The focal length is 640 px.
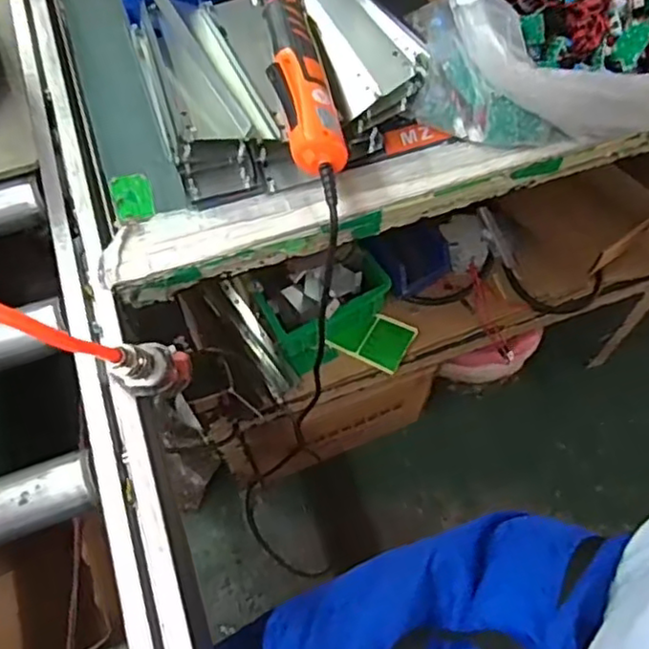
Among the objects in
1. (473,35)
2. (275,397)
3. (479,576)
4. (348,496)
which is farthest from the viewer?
(348,496)

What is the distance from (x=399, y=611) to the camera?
0.503 metres

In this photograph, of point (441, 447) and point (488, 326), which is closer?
point (488, 326)

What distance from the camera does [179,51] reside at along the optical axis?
1.889 feet

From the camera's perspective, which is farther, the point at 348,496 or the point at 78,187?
the point at 348,496

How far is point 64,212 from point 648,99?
1.791ft

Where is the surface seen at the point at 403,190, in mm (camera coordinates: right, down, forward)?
(74, -123, 576)

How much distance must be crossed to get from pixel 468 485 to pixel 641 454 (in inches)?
12.75

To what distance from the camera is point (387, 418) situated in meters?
1.142

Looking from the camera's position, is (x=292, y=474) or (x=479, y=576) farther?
(x=292, y=474)

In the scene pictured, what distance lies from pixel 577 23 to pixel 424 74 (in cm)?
15.3

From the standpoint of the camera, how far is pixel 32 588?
109.7 centimetres

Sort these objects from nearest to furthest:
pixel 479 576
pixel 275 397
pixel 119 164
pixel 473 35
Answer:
pixel 479 576
pixel 473 35
pixel 119 164
pixel 275 397

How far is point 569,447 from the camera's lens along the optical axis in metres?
1.216

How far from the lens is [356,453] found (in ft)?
3.980

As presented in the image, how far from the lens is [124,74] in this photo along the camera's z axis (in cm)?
65.5

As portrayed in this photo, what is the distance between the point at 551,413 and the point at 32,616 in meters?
0.987

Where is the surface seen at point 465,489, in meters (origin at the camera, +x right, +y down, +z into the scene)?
(0.271, 0.314, 1.215)

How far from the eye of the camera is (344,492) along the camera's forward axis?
1.177m

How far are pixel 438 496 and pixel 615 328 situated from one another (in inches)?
17.88

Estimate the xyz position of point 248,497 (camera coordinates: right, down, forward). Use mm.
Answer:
(-135, 315, 1180)

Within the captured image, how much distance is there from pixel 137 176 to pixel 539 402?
3.069 ft

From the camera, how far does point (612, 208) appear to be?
0.945m
